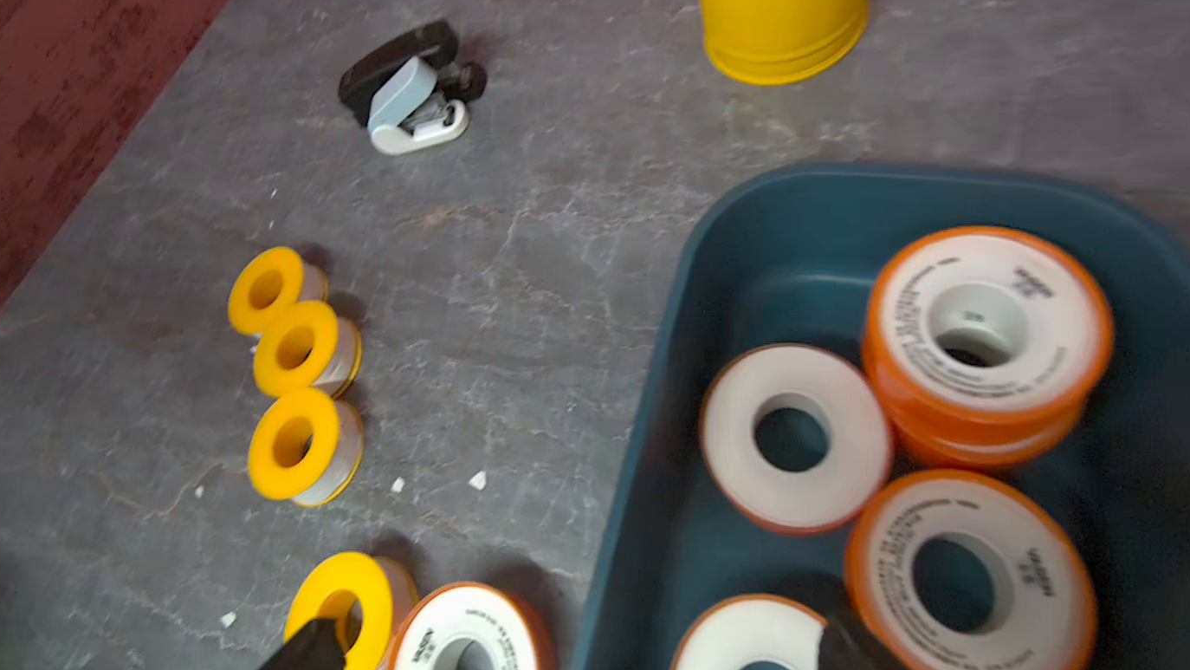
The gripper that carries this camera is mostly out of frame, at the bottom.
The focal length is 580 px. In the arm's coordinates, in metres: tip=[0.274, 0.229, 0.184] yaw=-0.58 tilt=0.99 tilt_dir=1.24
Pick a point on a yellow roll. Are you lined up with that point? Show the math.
Yellow roll: at (366, 582)
Spot straight below the gripper: (708, 653)
Offset right in the picture ≈ -0.157 m
Offset up in the picture ≈ 0.025 m
Picture right, in the arm's axes = (cos(yaw), sin(yaw)) = (cos(-0.58), sin(-0.58)) = (0.836, -0.548)
Picture up, in the arm's axes = (-sin(yaw), cos(yaw)) = (0.548, 0.836)
Move = offset right × picture right + offset up × picture up = -0.157 × (0.836, -0.548) + 0.025 × (0.548, 0.836) = (-0.118, 0.107) m
Goal = tip + move = (0.274, 0.229) + (-0.118, 0.107) = (0.156, 0.336) m
Length of the move = √((-0.118)² + 0.107²) = 0.159 m
Lined up (within 0.02 m)? 0.159 ≥ 0.02, so no
